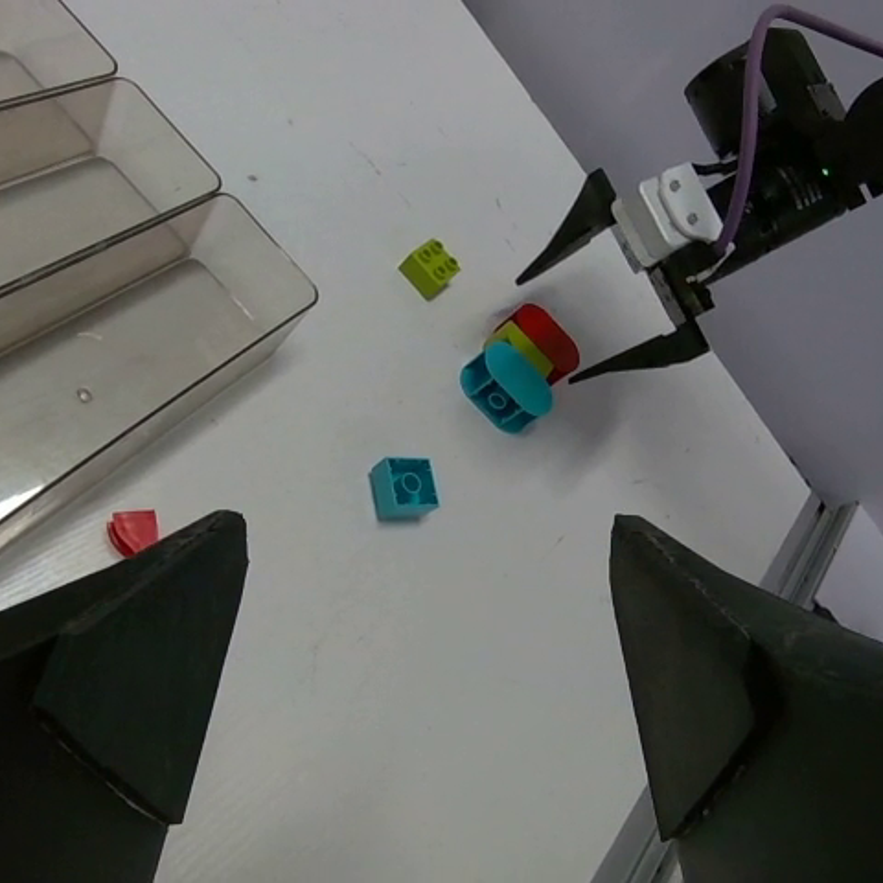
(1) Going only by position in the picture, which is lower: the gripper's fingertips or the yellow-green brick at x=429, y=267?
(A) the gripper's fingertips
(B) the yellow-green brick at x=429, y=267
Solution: A
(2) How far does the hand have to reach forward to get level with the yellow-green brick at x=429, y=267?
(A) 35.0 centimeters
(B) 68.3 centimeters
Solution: A
